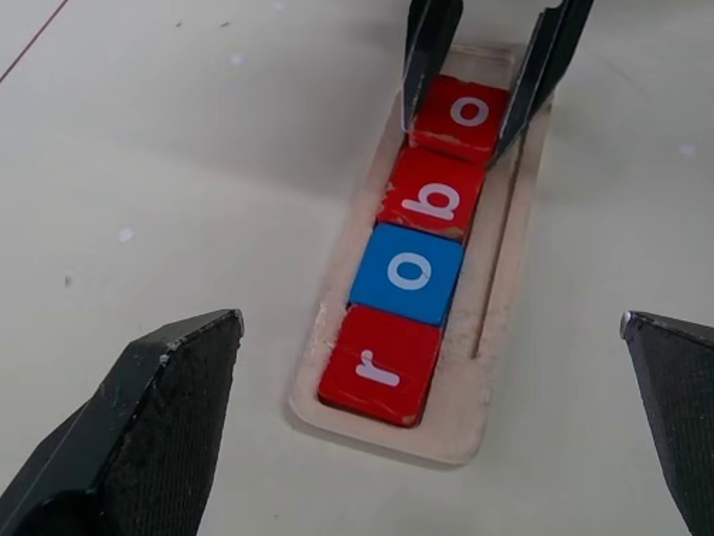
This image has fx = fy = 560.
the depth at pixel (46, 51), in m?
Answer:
around 0.253 m
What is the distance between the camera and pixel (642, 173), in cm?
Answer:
around 19.7 cm
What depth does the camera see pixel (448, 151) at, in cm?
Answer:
around 19.8 cm
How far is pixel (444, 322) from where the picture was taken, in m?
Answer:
around 0.172 m
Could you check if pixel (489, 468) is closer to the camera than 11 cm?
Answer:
nope
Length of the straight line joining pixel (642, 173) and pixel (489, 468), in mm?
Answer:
around 119 mm
